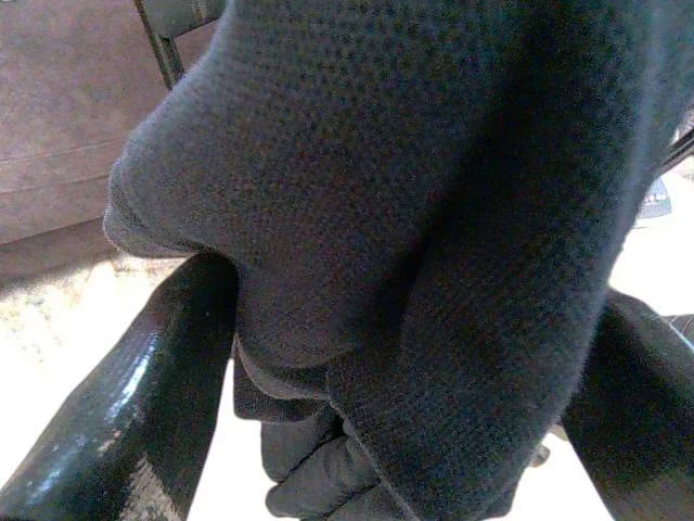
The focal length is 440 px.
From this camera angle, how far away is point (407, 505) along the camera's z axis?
2.65 inches

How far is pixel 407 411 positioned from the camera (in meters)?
0.065

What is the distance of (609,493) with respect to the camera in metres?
0.071

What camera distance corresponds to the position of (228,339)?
8.9 centimetres

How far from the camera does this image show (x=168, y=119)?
6.3 centimetres

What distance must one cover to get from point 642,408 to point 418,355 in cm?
3.5

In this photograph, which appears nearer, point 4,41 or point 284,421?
point 284,421

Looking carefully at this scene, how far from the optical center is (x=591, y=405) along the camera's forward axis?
7.6 centimetres

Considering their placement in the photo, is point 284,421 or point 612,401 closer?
point 612,401

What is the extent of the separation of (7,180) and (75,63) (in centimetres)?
16.5

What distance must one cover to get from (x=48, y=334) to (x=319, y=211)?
0.929 m

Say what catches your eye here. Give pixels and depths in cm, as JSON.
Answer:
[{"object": "dark knit fabric", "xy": [413, 239], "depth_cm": 5.8}]

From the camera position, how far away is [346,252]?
0.060 meters

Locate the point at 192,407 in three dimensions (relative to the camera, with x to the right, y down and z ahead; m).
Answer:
(-0.025, 0.023, 0.069)

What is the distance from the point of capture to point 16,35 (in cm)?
52.0

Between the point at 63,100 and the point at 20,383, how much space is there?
0.530m

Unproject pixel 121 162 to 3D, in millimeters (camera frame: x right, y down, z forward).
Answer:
(-40, -17, 76)

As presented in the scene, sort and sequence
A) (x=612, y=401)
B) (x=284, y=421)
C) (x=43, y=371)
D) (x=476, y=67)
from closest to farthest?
1. (x=476, y=67)
2. (x=612, y=401)
3. (x=284, y=421)
4. (x=43, y=371)
